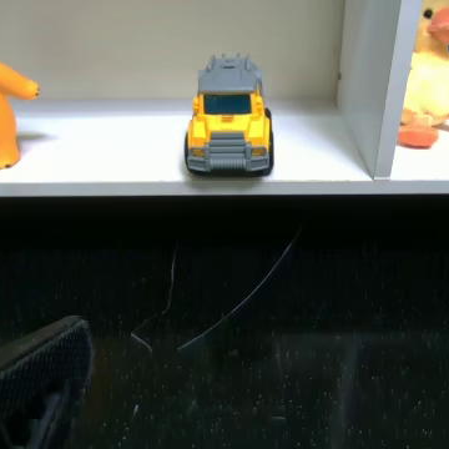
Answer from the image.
Find the gripper displacement, left-right and up-down in the camera view, that aligns it with the yellow duck. [cm] Roughly is fine. Leave out the unit. Count right and down as positive.
13, -3
Find the gripper displacement, left-right and up-down in the camera view, that aligns it with the yellow truck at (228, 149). [cm] Roughly is fine. Leave out the unit. Positive means right and down.
-4, 0
What distance along the pointing axis separates the jaws from the yellow duck in cm? Roughly is fine. Leave out the unit.
29
